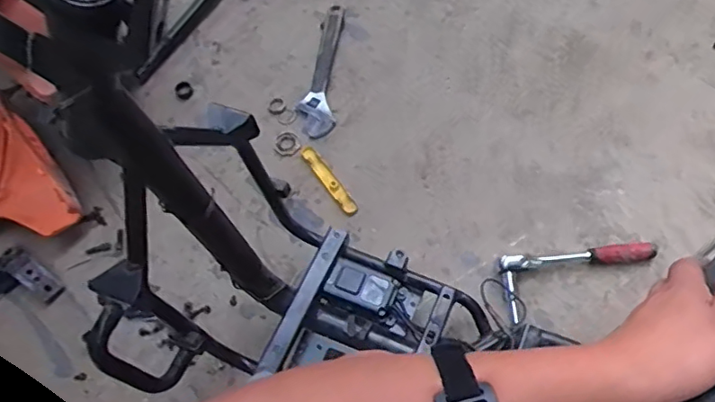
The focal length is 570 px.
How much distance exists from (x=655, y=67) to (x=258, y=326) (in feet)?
2.759

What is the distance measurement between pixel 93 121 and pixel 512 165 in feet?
2.215

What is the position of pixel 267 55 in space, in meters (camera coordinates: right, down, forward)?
(-0.162, -0.264, 1.068)

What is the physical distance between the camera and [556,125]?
3.276ft

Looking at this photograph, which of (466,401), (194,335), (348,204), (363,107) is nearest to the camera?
(466,401)

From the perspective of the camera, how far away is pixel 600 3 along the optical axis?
3.634 ft

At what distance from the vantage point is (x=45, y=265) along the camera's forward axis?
87.8 cm

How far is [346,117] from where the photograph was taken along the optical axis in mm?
1007

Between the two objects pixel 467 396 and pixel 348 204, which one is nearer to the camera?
pixel 467 396

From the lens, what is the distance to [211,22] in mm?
1089

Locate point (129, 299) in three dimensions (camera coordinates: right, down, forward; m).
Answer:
(-0.206, 0.091, 0.532)

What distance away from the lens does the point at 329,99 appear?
3.336 feet

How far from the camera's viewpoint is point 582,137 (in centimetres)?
98.1

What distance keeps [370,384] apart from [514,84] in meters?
0.823

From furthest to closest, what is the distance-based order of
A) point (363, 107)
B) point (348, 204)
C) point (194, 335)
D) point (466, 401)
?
point (363, 107) → point (348, 204) → point (194, 335) → point (466, 401)

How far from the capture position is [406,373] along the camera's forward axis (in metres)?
0.339

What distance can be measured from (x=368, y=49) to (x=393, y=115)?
0.160m

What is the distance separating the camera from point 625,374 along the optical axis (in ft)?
1.066

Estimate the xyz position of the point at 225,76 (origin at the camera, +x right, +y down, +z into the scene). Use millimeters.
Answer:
(-232, -218, 1041)

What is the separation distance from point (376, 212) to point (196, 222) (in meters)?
0.384

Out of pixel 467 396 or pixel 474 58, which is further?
pixel 474 58

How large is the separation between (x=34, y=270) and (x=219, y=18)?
1.785ft
